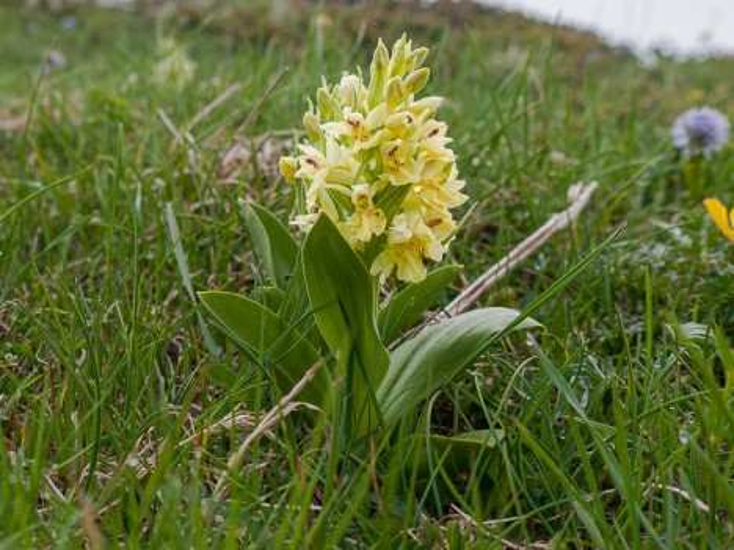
The real-world width of the broad green leaf @ column 345, row 315 is close to 2.1 centimeters.
The physical length of the broad green leaf @ column 345, row 315 comes to roughly 7.5 centimeters.
As far as I can tell, the individual orchid floret @ column 366, row 215 is 46.7 centimeters from the camera.
